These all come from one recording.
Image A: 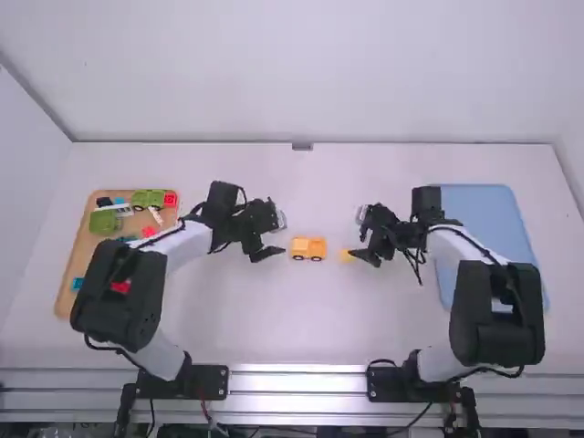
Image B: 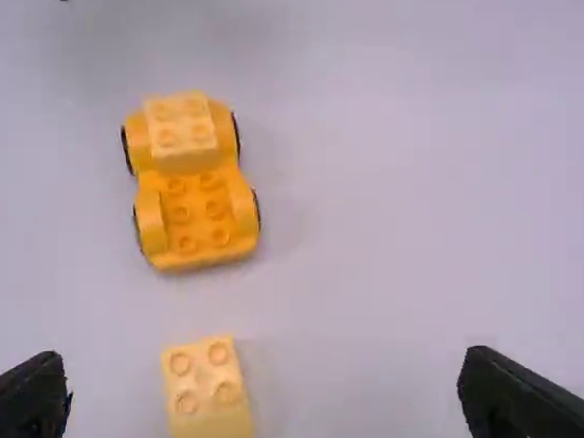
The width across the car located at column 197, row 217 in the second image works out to 5.2 centimetres.
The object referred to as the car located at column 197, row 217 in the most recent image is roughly 8.8 centimetres long.
